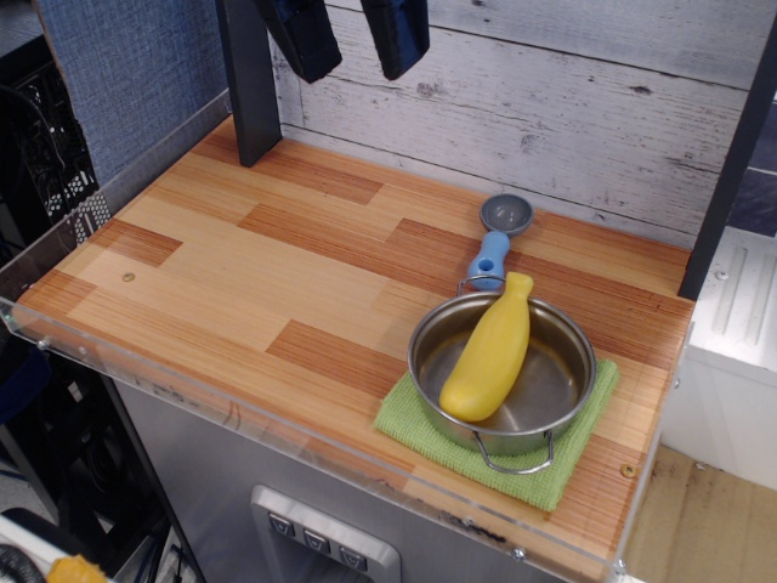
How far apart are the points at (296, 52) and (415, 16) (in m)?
0.062
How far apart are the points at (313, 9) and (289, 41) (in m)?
0.022
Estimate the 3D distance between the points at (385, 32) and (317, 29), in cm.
6.2
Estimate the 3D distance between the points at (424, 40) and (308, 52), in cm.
6.1
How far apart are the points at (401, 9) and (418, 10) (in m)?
0.008
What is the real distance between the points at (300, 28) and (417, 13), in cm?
6.1
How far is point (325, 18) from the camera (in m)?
0.365
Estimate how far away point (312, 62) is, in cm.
36.2
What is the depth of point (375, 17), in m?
0.309
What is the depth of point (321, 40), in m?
0.364
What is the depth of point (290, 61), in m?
0.360
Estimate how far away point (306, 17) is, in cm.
35.9
